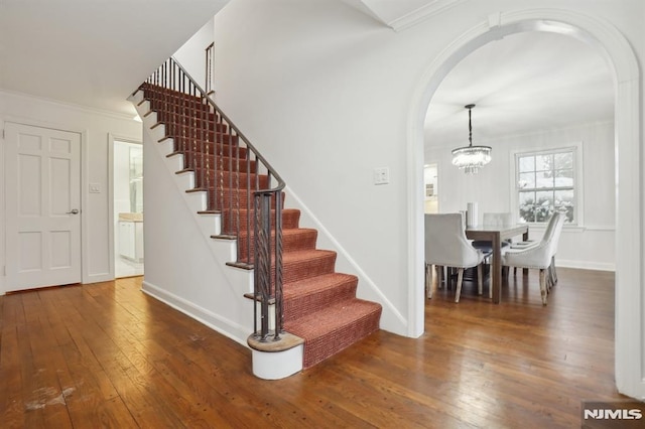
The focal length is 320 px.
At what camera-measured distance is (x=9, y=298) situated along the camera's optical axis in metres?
3.46

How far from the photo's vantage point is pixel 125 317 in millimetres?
2785

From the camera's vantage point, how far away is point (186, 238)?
9.53 feet

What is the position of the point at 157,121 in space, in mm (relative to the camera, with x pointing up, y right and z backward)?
(994, -1757, -3395)

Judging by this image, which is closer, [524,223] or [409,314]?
[409,314]

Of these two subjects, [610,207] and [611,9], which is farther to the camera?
[610,207]

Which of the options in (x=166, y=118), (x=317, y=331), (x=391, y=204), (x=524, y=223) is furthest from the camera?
(x=524, y=223)

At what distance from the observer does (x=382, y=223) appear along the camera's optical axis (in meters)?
2.45

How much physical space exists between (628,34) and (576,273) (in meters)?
4.21

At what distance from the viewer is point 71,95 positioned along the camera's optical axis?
382 cm

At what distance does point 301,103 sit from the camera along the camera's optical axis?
3.13 meters

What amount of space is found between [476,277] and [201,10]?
13.3 feet

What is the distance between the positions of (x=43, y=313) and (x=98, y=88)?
7.99ft

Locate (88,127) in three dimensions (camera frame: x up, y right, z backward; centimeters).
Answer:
(116, -313, -425)

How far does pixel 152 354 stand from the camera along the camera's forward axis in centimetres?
204

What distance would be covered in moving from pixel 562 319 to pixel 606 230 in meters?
3.35

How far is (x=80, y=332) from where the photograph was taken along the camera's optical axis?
7.95 feet

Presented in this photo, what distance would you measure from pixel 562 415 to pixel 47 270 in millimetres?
5101

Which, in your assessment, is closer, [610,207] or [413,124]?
[413,124]

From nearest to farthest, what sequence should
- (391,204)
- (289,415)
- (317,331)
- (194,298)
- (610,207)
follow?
(289,415) < (317,331) < (391,204) < (194,298) < (610,207)

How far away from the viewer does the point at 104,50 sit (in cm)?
279

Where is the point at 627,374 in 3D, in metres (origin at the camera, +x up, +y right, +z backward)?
(-0.77, 1.47, -1.53)

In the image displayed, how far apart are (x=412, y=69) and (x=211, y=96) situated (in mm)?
3573
